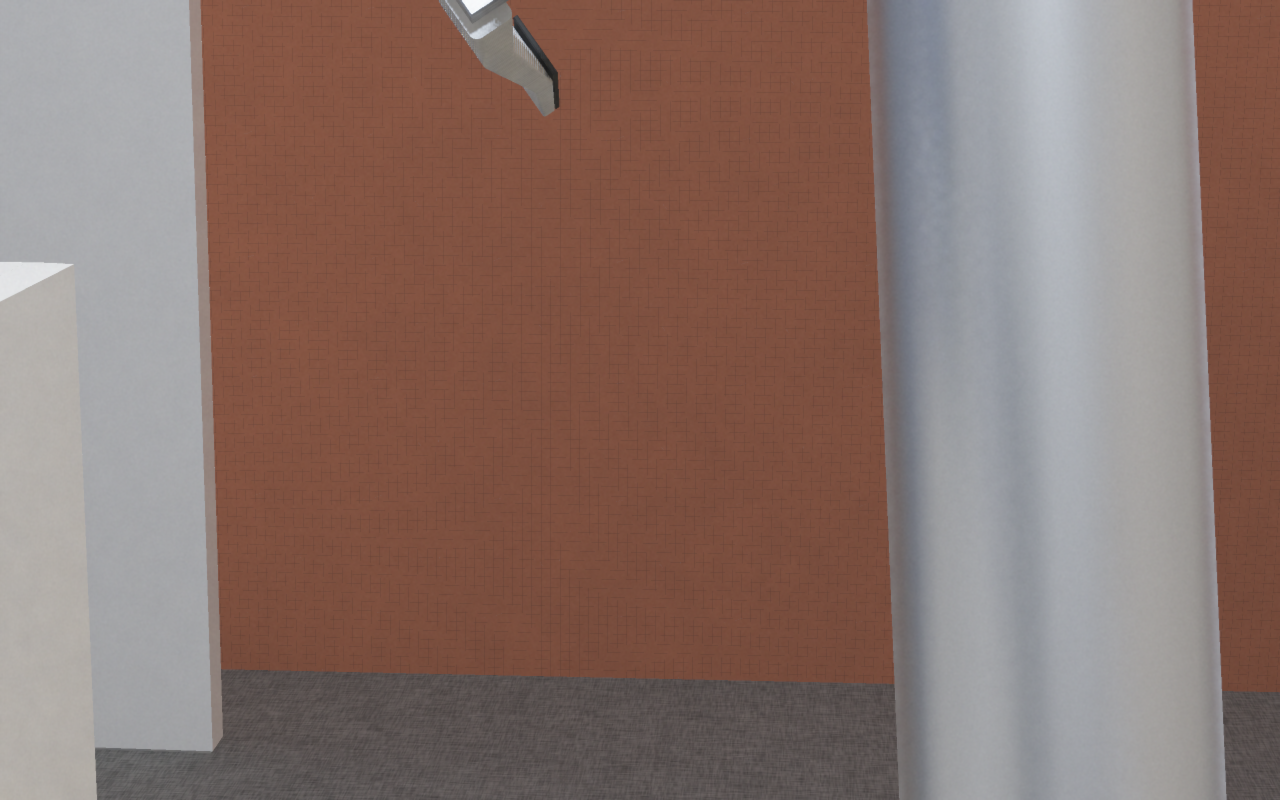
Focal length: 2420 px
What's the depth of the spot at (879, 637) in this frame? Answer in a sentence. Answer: The spot at (879, 637) appears at a camera distance of 316 cm.
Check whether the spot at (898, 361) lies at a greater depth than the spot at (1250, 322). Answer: No.
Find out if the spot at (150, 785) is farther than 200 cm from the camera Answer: Yes.
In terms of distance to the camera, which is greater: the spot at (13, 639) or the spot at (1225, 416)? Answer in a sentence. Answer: Comparing the spot at (13, 639) with the spot at (1225, 416), the object at greater depth is the spot at (1225, 416).
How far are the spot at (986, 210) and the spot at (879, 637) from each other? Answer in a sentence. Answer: Measured point to point, the spot at (986, 210) and the spot at (879, 637) are 282 cm apart.
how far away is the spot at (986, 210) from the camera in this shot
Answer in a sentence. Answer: The spot at (986, 210) appears at a camera distance of 37 cm.
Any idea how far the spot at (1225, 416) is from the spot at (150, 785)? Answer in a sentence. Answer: Going straight from the spot at (1225, 416) to the spot at (150, 785) covers 140 cm.
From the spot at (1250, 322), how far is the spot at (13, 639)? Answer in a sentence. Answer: The estimated distance from the spot at (13, 639) to the spot at (1250, 322) is 281 cm.
